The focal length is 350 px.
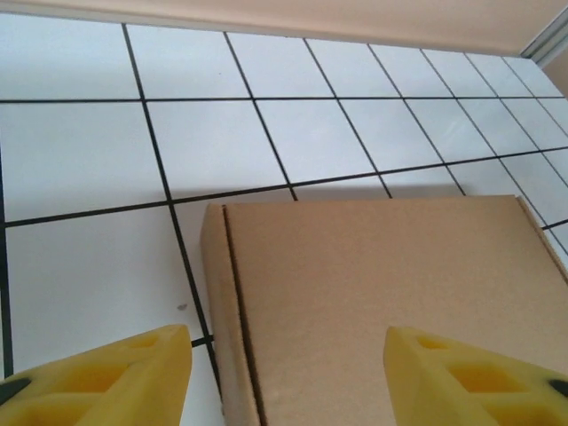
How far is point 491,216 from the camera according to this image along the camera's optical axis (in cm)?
28.9

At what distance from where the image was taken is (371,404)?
0.588 ft

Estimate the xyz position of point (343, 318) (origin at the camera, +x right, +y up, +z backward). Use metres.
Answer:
(0.034, -0.058, -0.198)

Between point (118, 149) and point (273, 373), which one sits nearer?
point (273, 373)

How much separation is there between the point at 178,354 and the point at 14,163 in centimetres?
22.0

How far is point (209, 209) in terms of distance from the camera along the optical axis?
209 millimetres

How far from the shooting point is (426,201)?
0.271 metres

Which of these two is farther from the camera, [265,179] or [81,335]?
[265,179]

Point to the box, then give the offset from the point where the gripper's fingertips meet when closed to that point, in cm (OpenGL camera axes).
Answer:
[373,302], offset (5.3, -1.8, -11.6)

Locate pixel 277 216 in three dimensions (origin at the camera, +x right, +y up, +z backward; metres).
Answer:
(-0.003, -0.001, -0.216)

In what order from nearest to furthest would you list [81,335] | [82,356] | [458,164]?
[82,356]
[81,335]
[458,164]

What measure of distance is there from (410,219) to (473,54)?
1.504 feet

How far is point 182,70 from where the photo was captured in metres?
0.323

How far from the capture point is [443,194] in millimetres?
362

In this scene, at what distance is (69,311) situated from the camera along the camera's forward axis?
198mm

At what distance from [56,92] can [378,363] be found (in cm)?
29.5

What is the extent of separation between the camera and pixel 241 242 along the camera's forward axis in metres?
0.199

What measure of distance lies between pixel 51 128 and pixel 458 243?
1.012 feet
